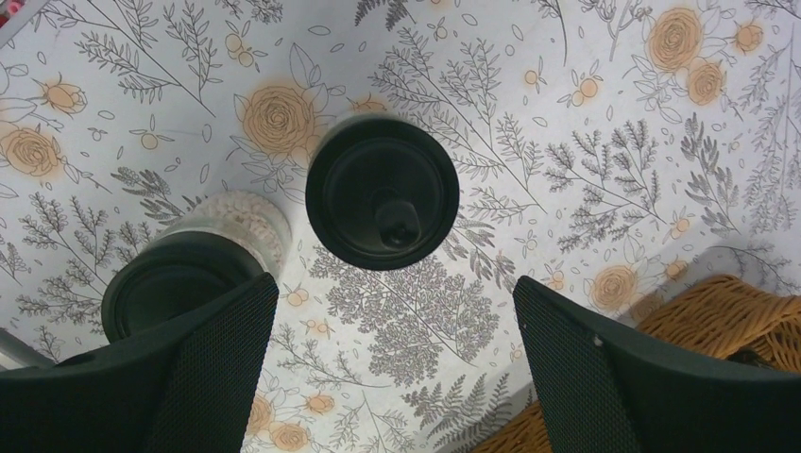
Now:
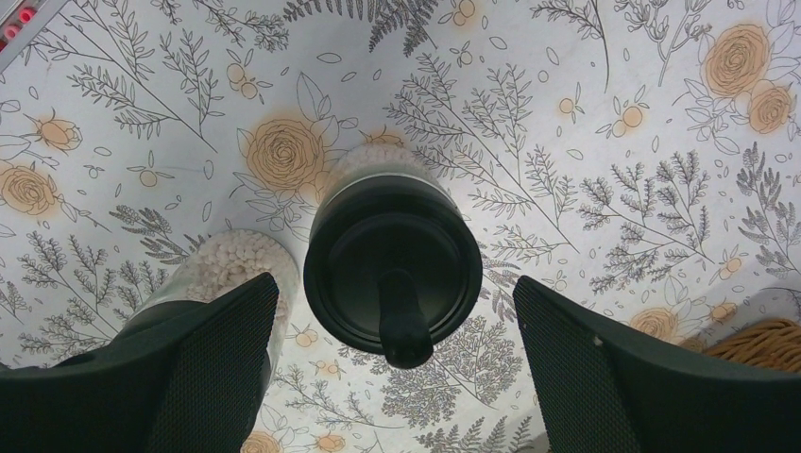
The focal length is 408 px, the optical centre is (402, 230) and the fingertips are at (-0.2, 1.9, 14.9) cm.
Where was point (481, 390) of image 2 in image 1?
[461, 347]
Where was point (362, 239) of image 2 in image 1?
[355, 161]
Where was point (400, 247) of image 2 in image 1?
[388, 168]
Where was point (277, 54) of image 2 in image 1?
[271, 26]
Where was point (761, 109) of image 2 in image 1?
[698, 83]
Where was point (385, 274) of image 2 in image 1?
[375, 192]
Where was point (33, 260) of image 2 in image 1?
[34, 220]
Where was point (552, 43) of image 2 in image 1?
[516, 21]
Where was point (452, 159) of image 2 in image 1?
[431, 125]
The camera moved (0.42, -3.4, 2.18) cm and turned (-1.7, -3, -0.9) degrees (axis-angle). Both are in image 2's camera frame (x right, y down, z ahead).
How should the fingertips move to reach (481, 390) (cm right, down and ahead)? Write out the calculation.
Same point in image 1: (461, 347)
Lens distortion: small
Without the rotation = (461, 347) rotated by (1.7, 3, 0.9) degrees = (481, 336)
Shift in y = 336 - 390 = -54 px
Pixels from centre = 336 - 230 = 106 px
Depth = (focal length · move down - pixels from centre · move ahead) / shift = (408 · (-3.4) - 106 · 2.18) / (-54) = (-1387.2 - 231.08) / (-54) = -1618.28 / (-54) = 30.0 cm
Right of the camera = (x - centre x) · depth / focal length = (481 - 402) · 30.0 / 408 = 5.8 cm
Down from the camera = (y - centre y) · depth / focal length = (390 - 230) · 30.0 / 408 = 11.8 cm
From the fingertips = (right, down, depth) - fingertips = (5.8, 11.8, 30.0) - (-0.2, 1.9, 14.9) = (6.0, 9.9, 15.1) cm
Would closing now pinch that exact spot? no
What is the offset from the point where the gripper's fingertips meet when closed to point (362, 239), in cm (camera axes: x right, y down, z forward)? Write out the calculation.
Same point in image 1: (355, 161)
Lens distortion: small
Without the rotation = (355, 161) rotated by (1.7, 3, 0.9) degrees = (378, 148)
Shift in y = 148 - 239 = -91 px
Pixels from centre = 148 - 230 = -82 px
Depth = (focal length · move down - pixels from centre · move ahead) / shift = (408 · (-3.4) - (-82) · 2.18) / (-91) = (-1387.2 - (-178.76)) / (-91) = -1208.44 / (-91) = 13.3 cm
Right of the camera = (x - centre x) · depth / focal length = (362 - 402) · 13.3 / 408 = -1.3 cm
Down from the camera = (y - centre y) · depth / focal length = (239 - 230) · 13.3 / 408 = 0.3 cm
From the fingertips = (right, down, depth) - fingertips = (-1.3, 0.3, 13.3) - (-0.2, 1.9, 14.9) = (-1.1, -1.6, -1.6) cm
Would closing now pinch that exact spot? no
